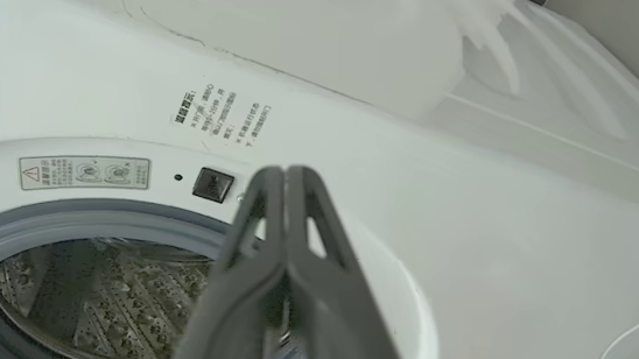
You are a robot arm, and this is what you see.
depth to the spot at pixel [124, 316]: 31.8 in
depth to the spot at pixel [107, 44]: 11.2 in
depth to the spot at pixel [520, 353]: 19.0 in
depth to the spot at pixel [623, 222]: 15.7 in
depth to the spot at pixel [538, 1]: 37.1 in
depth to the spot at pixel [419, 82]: 15.2 in
